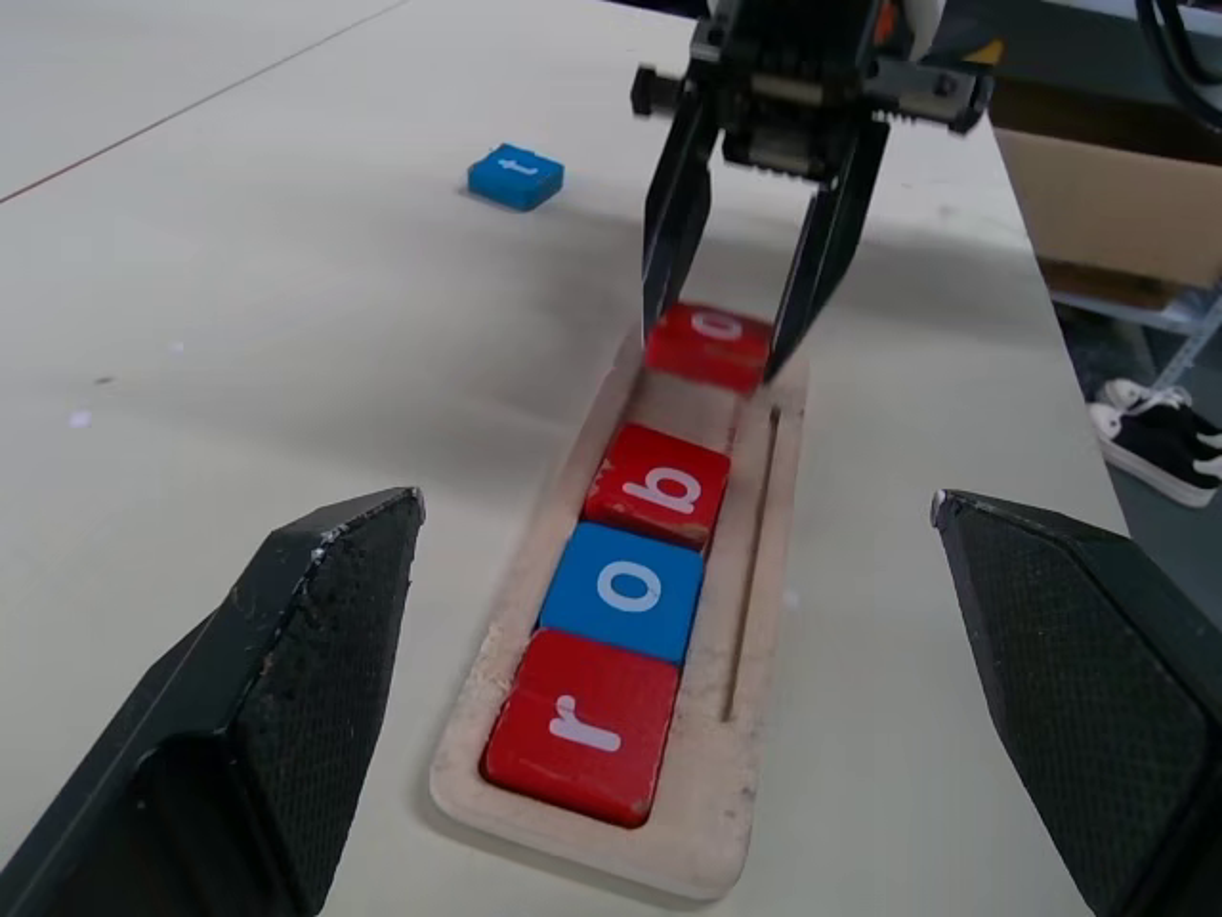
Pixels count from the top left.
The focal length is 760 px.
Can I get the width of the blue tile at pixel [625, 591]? 3.1 cm
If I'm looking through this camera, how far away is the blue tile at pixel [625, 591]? 16.8 cm
